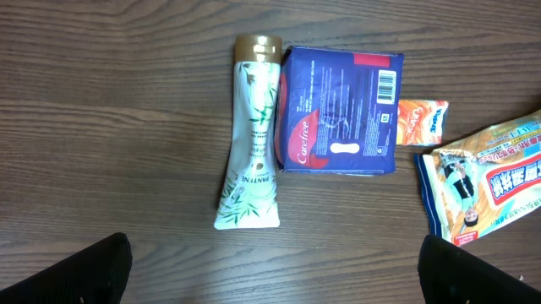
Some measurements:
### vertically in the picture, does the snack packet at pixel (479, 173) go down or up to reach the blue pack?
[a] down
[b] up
[b] up

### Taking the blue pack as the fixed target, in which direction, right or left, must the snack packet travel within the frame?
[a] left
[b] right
[a] left

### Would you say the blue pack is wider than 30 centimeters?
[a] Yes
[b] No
[b] No

